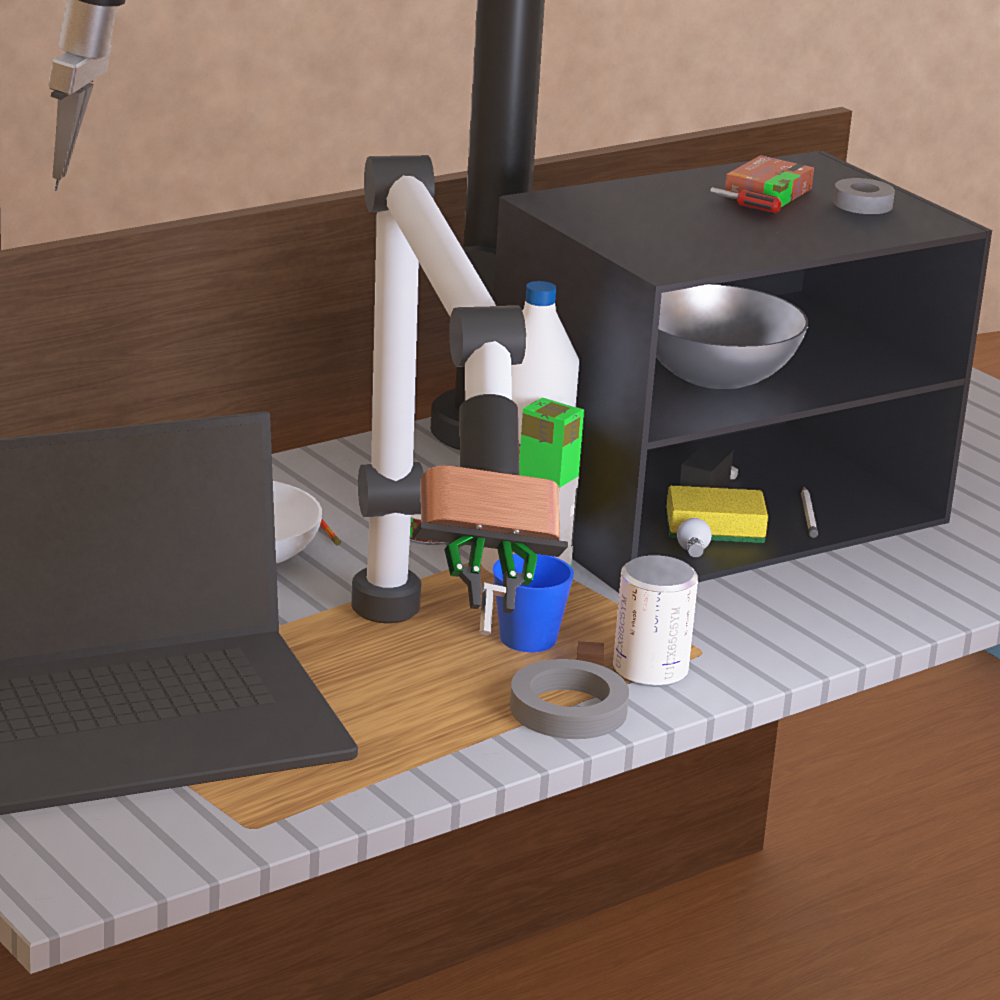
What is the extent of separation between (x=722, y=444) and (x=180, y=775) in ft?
3.215

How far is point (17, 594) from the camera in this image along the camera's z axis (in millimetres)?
2515

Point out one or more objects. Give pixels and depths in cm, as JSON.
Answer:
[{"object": "can", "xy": [655, 620], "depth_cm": 256.0}, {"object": "pencil", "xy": [809, 513], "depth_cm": 294.3}]

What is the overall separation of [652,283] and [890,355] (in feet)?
1.431

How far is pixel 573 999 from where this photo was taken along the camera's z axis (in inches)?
142.67

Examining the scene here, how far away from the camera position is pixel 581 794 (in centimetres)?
370.2

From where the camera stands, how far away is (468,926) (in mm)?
3664

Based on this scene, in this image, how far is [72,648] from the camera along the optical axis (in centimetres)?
254.8

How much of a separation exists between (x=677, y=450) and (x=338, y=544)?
47.4 centimetres

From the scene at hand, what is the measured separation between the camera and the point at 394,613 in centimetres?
267.3

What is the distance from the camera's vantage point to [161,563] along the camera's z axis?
2.564 metres

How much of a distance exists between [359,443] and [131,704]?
680mm

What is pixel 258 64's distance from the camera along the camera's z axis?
497.1cm

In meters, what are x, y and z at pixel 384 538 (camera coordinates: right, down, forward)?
(-0.115, 0.038, 2.653)

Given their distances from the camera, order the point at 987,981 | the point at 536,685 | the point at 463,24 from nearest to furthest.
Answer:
the point at 536,685, the point at 987,981, the point at 463,24

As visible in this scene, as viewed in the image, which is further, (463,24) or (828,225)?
(463,24)

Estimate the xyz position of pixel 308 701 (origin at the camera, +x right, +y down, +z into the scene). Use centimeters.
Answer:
(-18.0, 18.9, 250.4)

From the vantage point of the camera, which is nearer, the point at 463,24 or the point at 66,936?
the point at 66,936
